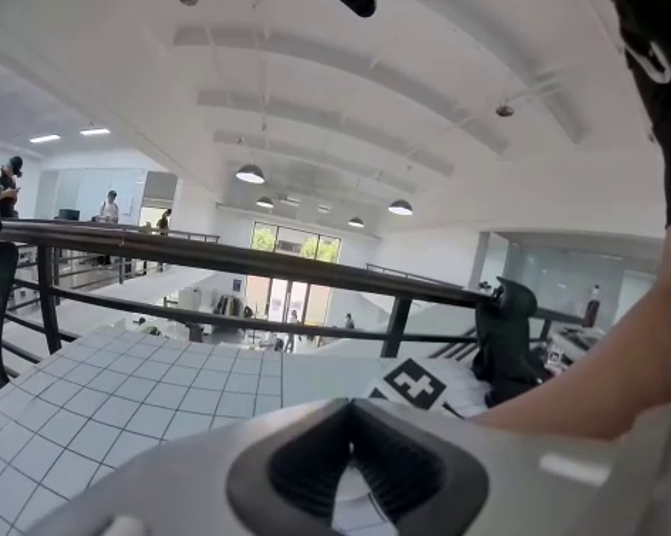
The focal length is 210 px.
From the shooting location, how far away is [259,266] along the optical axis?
619mm

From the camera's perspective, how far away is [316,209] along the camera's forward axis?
6263 mm

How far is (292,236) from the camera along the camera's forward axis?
6.30 metres

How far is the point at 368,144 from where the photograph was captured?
4.16m

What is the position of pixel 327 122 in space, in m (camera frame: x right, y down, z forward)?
(-0.163, -2.747, 3.722)

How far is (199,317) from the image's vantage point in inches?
23.97

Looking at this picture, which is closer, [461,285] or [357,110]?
[357,110]

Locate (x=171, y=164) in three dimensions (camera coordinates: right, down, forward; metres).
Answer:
(-3.004, -1.974, 3.290)

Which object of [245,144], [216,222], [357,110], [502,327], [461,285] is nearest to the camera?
[502,327]

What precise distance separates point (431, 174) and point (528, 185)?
7.221 ft

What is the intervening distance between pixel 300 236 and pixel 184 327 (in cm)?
397.3

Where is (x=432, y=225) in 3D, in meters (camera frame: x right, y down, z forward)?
(2.324, -1.061, 4.885)

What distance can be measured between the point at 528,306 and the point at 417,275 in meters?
4.63

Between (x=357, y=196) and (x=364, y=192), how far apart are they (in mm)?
262

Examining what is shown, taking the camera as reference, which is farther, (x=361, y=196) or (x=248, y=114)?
(x=361, y=196)

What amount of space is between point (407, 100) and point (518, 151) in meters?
2.16

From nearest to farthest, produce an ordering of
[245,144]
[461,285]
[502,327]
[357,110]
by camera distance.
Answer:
[502,327]
[357,110]
[461,285]
[245,144]

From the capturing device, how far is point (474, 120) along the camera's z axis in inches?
108.50

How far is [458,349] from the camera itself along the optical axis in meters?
0.80

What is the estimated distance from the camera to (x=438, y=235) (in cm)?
475.6

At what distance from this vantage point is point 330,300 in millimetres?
6488

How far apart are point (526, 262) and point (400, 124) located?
13.483 feet
